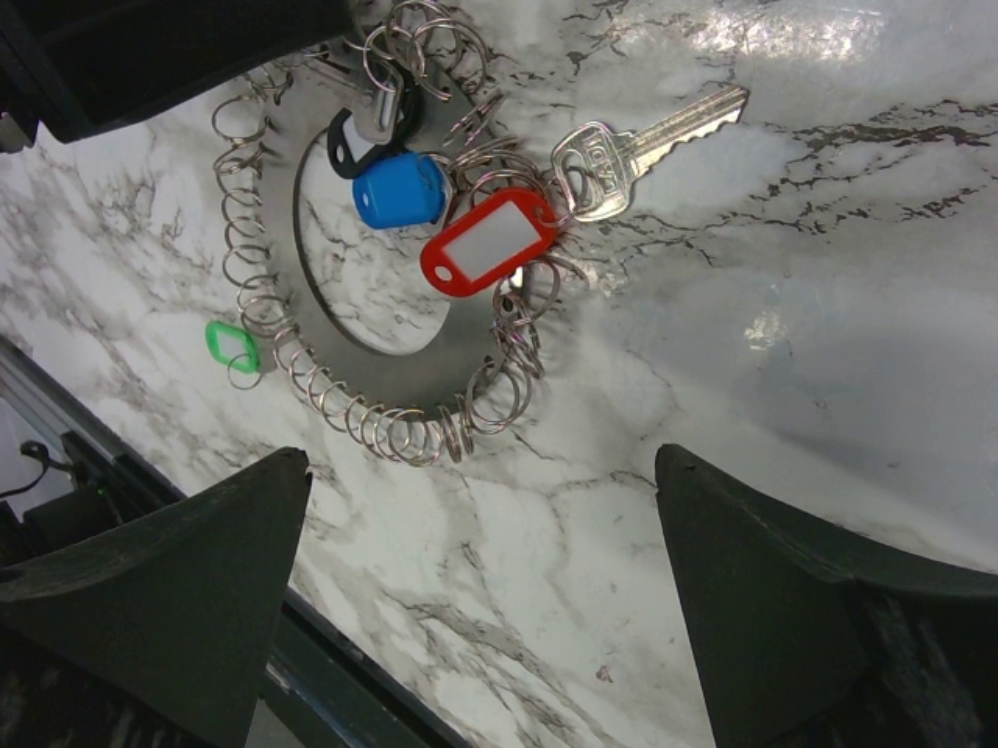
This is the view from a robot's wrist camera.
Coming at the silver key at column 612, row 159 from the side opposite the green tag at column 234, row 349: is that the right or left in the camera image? right
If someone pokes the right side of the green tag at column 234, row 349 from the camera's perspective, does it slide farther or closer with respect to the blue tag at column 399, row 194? farther
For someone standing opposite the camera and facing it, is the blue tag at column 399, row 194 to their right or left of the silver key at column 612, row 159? right
